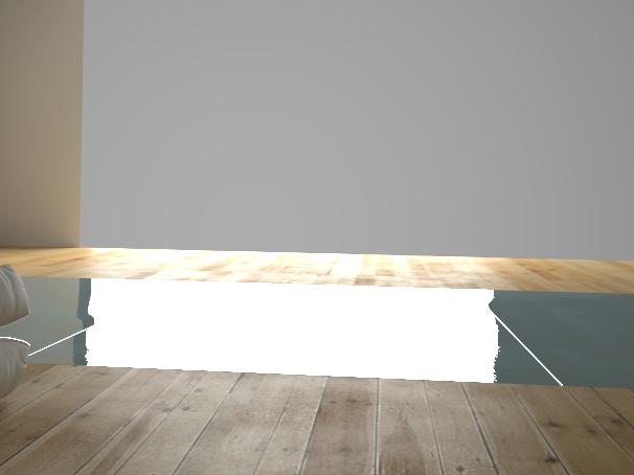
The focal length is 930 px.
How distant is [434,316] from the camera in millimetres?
3682

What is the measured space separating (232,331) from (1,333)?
762mm

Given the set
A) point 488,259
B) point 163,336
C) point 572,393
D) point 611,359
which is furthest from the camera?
point 488,259

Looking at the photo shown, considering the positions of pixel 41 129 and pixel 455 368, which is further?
pixel 41 129

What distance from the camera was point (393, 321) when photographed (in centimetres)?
350

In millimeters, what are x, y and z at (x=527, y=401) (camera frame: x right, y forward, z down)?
(482, 2198, 375)

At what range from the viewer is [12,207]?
7625 millimetres

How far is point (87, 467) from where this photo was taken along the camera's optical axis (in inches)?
61.8

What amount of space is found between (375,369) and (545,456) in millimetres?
835

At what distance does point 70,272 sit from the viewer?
207 inches

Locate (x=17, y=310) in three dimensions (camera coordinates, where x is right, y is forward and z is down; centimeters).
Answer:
(-64, 196, 16)

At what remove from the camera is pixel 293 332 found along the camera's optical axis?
10.4 ft

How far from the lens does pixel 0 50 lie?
24.8 ft

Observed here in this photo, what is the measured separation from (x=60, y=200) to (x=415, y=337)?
16.9ft

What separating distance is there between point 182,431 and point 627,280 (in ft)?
13.8

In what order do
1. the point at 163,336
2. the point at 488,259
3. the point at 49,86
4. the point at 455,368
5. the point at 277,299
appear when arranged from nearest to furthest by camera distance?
the point at 455,368
the point at 163,336
the point at 277,299
the point at 488,259
the point at 49,86

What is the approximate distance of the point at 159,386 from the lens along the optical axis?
223 centimetres

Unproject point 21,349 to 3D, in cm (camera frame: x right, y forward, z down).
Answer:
(-65, 200, 25)

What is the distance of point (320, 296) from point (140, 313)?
40.0 inches

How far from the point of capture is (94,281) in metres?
4.74

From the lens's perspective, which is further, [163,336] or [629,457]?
[163,336]

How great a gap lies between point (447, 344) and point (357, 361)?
45 centimetres

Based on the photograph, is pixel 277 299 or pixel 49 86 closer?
pixel 277 299
